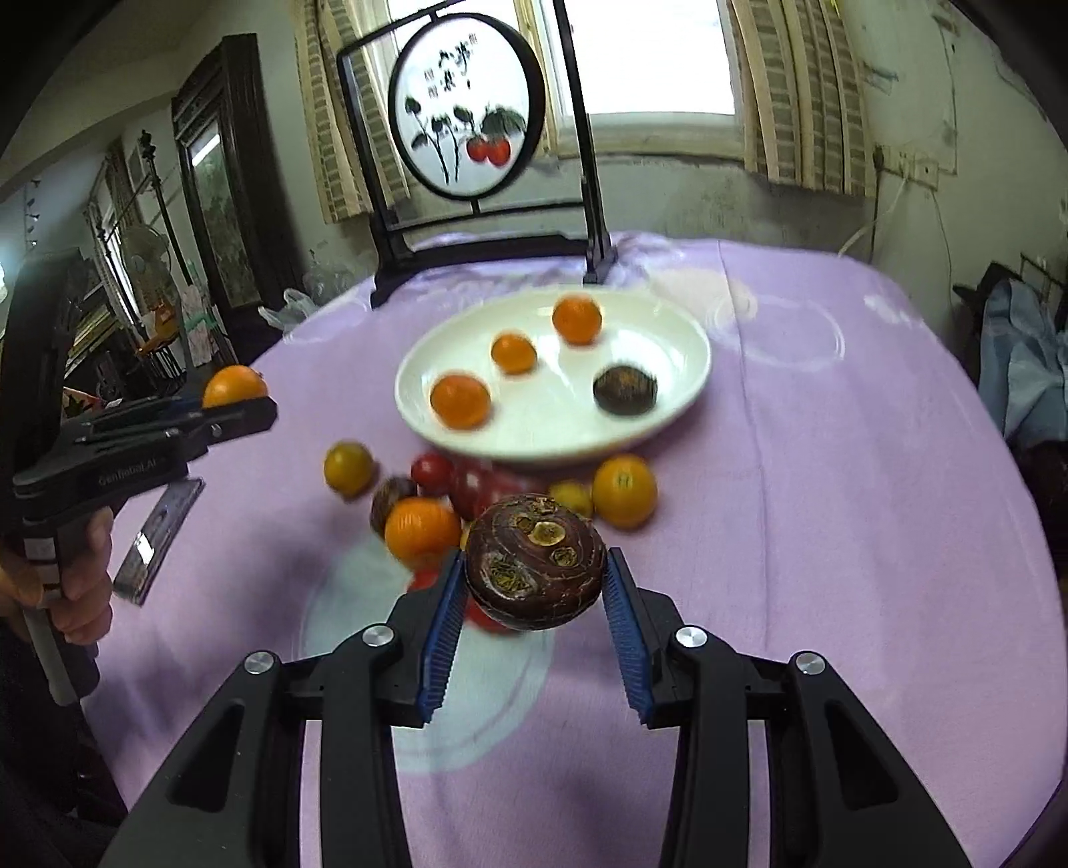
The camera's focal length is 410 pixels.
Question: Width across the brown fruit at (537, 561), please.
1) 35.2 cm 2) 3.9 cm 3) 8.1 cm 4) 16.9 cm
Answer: 2) 3.9 cm

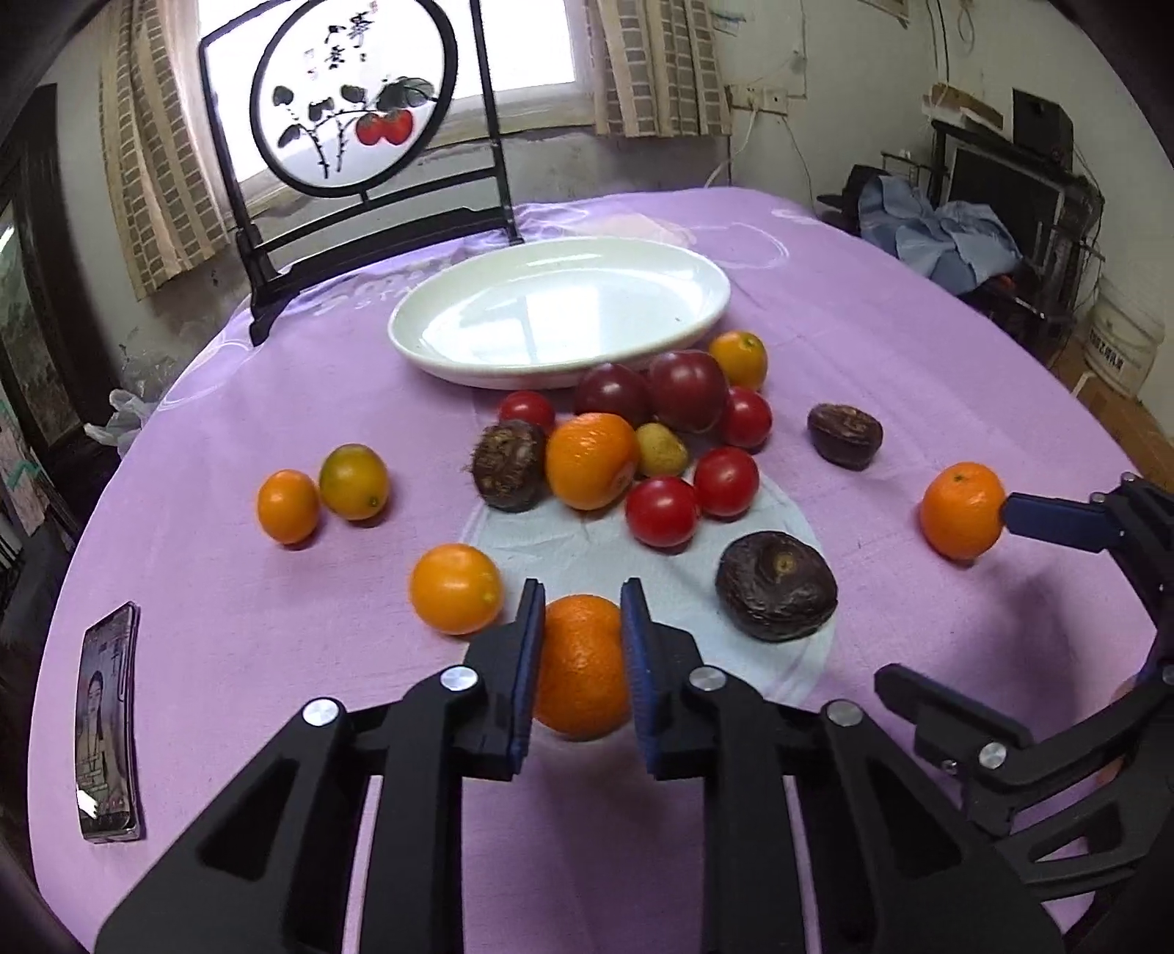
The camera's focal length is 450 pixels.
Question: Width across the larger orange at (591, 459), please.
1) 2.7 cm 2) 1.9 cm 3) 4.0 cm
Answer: 3) 4.0 cm

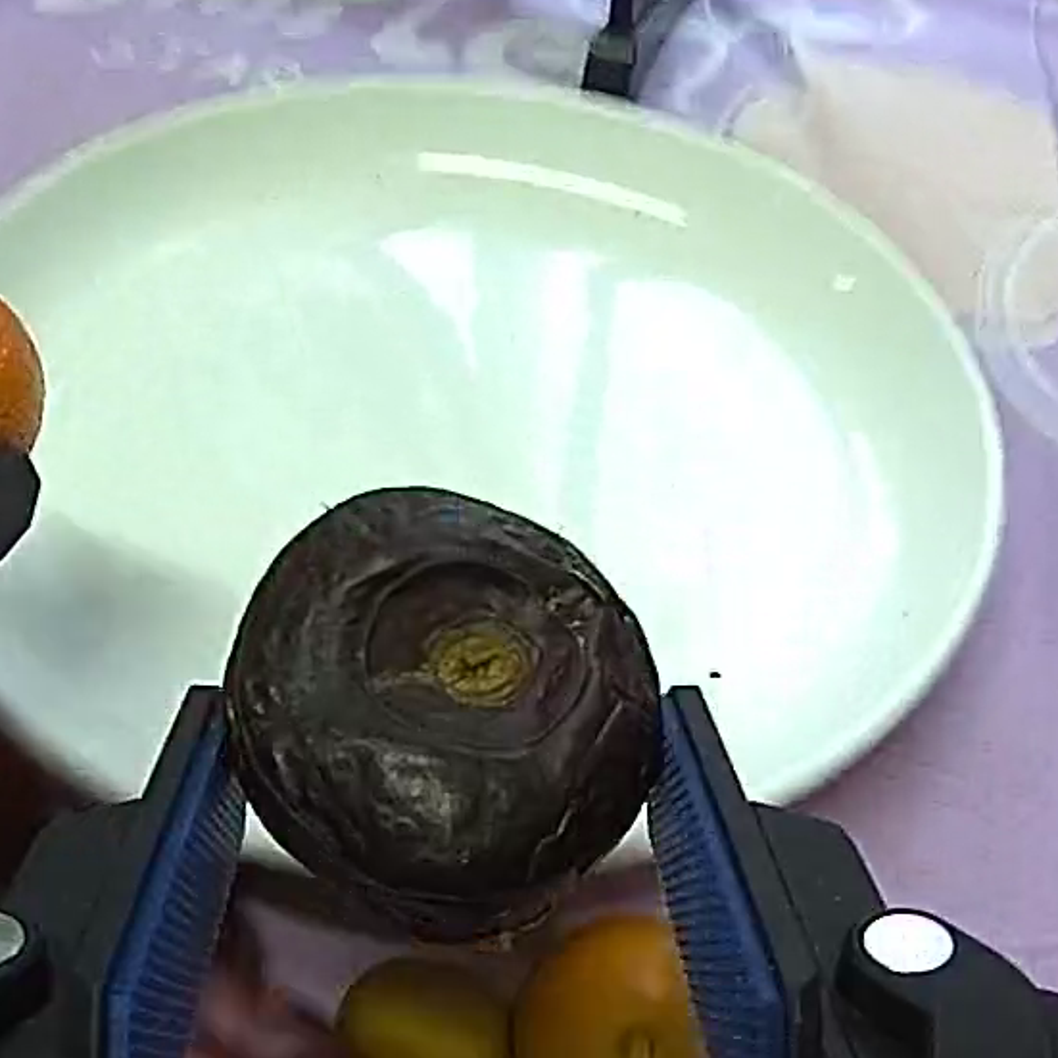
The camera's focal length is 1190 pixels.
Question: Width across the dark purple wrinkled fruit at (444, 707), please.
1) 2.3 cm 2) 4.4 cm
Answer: 2) 4.4 cm

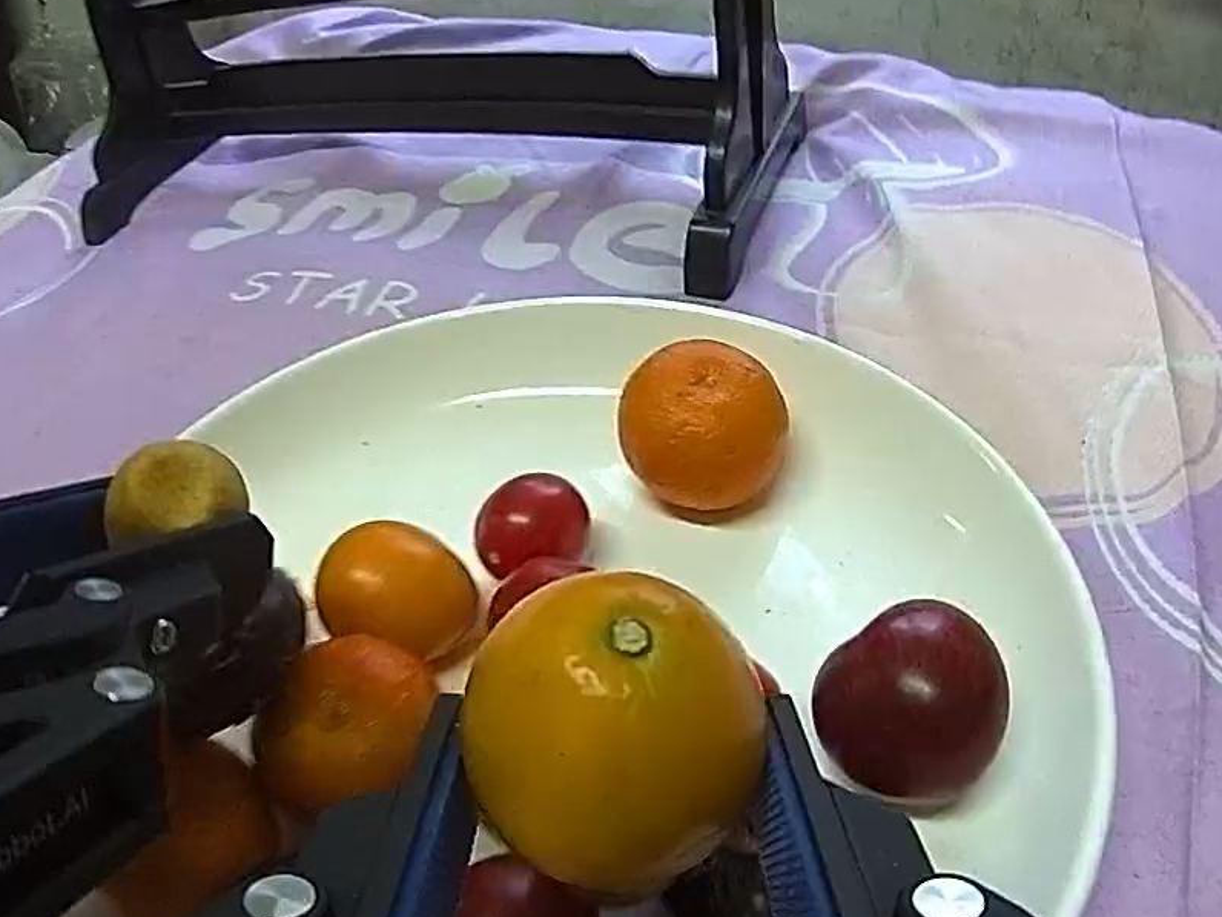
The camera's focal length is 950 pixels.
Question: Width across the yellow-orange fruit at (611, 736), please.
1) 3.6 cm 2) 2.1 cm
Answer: 1) 3.6 cm

